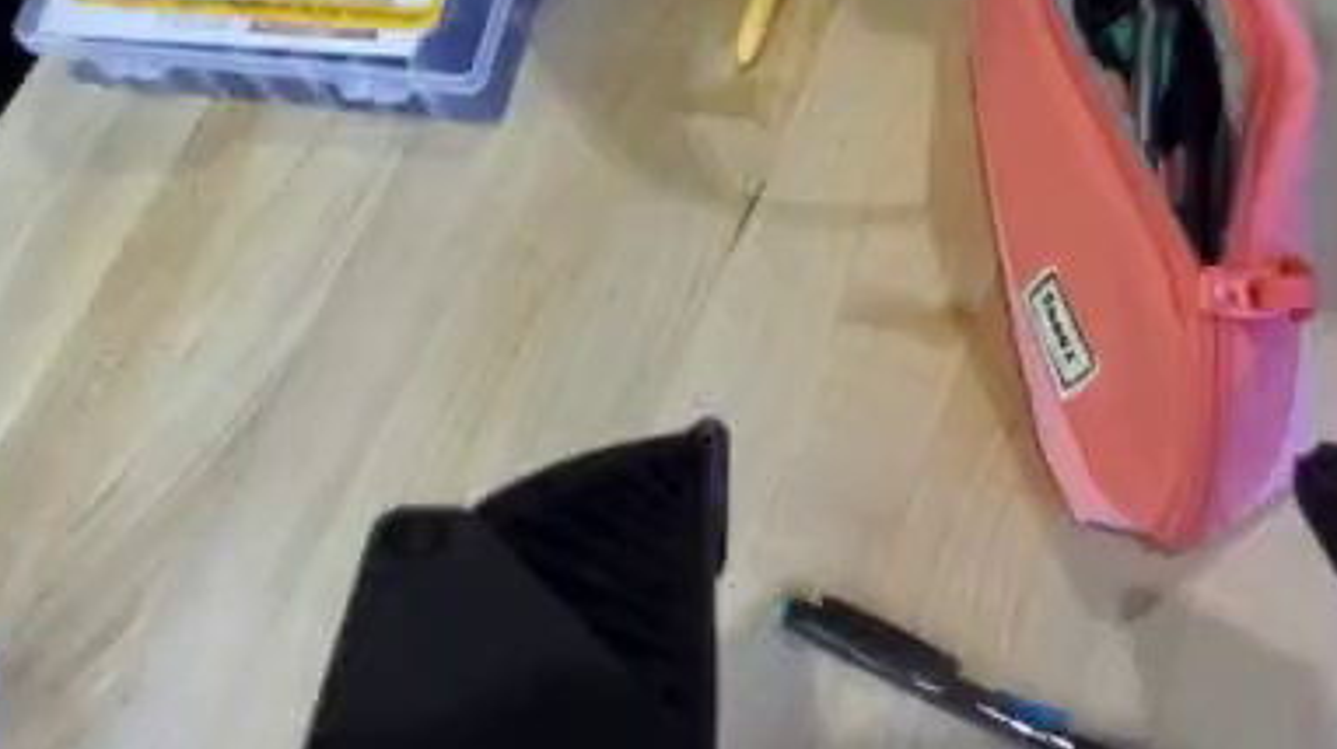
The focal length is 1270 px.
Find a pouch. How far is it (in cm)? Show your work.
Location: (1146, 75)
Opposite edges: (988, 175), (1307, 175)
Size in the image = 1307 - 988 = 319 px
Physical size ≈ 9.8 cm
Depth = focal length × physical size / size in the image = 1270 × 9.8 / 319 = 39.0 cm
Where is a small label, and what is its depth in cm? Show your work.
Location: (1062, 334)
Opposite edges: (1037, 278), (1083, 387)
Size in the image = √((1083 - 1037)² + (387 - 278)²) = 118 px
Physical size ≈ 3.8 cm
Depth = focal length × physical size / size in the image = 1270 × 3.8 / 118 = 40.9 cm
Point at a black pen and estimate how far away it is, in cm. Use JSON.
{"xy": [820, 617], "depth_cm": 39.5}
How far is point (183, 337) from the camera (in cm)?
47.6
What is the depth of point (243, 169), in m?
0.500
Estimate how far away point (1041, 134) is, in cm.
38.1
